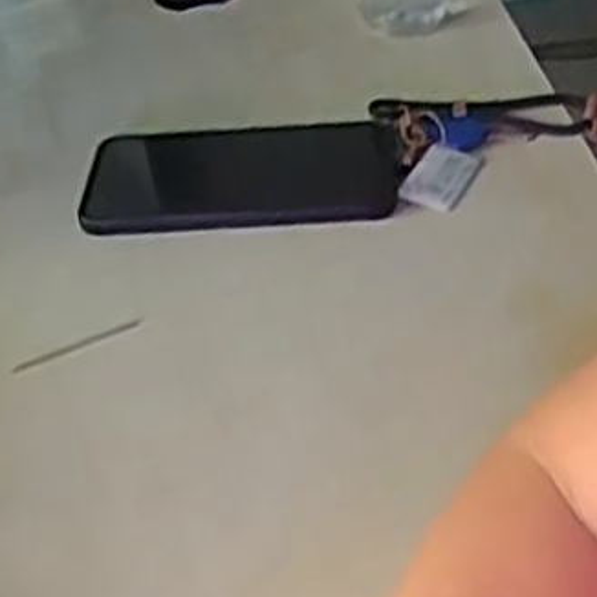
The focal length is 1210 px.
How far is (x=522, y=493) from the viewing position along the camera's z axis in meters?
0.387

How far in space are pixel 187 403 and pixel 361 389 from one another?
79mm

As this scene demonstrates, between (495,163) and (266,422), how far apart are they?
0.219 m

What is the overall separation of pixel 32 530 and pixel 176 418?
0.081 m

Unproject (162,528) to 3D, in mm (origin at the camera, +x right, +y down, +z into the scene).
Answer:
(-55, 94, 506)

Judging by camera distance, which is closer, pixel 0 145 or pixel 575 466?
pixel 575 466

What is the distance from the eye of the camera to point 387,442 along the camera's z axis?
52.9 cm

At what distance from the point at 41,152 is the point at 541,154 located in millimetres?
277

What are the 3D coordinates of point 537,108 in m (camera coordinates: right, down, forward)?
(0.139, -0.110, 0.696)

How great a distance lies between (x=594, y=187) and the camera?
642 mm

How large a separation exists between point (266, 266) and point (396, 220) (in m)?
0.073

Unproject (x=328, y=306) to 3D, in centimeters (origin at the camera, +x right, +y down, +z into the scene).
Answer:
(1.5, 0.4, 58.8)

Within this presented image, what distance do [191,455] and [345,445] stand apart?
0.219 feet

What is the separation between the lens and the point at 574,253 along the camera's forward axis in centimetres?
60.8

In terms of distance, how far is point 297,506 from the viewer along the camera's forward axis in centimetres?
51.4

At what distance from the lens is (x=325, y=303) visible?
59.0 cm

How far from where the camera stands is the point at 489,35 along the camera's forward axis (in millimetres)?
786

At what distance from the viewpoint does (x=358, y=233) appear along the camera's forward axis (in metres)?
0.627

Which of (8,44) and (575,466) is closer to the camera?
(575,466)

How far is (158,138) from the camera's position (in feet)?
2.359
